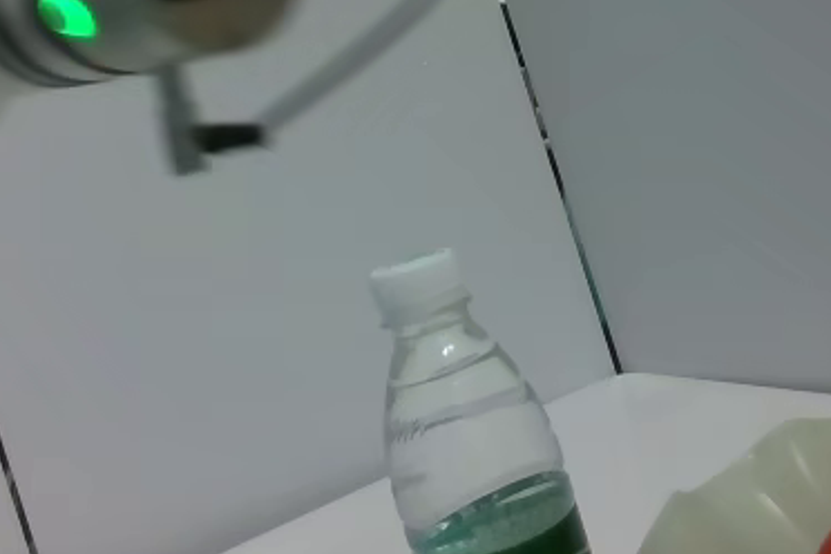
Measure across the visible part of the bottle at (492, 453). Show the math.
Real size ≈ 6.0 cm
Edges: (391, 485), (555, 434)
Apparent size = √((555 - 391)² + (485 - 434)²) = 172 px
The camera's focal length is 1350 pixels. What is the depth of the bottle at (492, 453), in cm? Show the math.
Depth = focal length · real size / apparent size = 1350 · 6.0 / 172 = 47.1 cm
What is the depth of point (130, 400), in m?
0.850
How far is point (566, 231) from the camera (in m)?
0.970
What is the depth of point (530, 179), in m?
0.964
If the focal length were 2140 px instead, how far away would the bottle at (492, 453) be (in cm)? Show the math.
Depth = focal length · real size / apparent size = 2140 · 6.0 / 172 = 74.7 cm
